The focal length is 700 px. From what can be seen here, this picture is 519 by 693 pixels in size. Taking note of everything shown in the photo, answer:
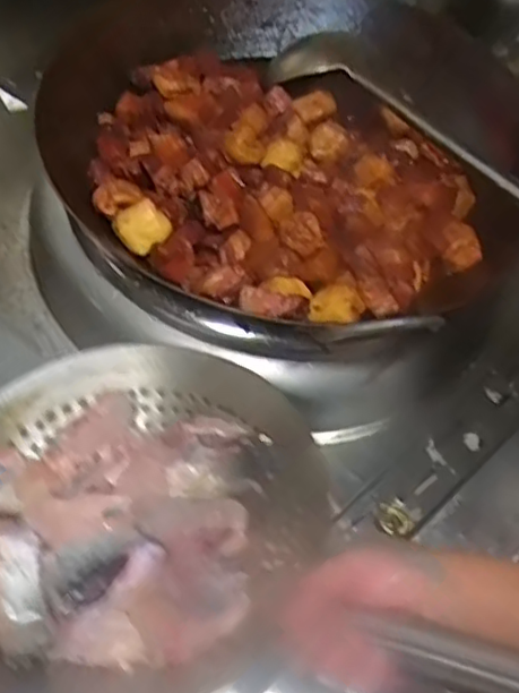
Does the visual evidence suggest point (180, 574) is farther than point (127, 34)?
No

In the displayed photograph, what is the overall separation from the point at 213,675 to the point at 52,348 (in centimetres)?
32.6

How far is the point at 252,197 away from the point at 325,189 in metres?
0.07

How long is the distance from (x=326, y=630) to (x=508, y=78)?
535 mm

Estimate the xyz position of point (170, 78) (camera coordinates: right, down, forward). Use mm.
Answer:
(-88, -264, 686)

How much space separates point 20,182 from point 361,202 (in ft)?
1.19

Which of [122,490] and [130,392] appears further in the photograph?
[130,392]

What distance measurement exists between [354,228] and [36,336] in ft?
1.02

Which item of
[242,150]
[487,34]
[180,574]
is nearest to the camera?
[180,574]

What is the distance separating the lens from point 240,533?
0.53m

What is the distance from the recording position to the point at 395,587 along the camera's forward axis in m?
0.41

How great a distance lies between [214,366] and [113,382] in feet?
0.29

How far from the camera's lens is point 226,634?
48.2 centimetres

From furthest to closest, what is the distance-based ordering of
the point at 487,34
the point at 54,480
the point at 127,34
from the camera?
the point at 487,34 > the point at 127,34 > the point at 54,480

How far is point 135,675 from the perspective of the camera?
47.3cm

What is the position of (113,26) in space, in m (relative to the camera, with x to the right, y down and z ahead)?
(-0.145, -0.317, 0.689)

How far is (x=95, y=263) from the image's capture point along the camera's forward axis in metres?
0.63

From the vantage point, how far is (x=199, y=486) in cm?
52.5

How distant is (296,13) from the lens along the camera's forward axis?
0.75 m

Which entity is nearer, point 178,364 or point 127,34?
point 178,364

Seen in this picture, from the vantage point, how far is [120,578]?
18.55 inches

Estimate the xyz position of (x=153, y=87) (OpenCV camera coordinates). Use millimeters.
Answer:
(-104, -253, 683)

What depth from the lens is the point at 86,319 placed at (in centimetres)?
65.9
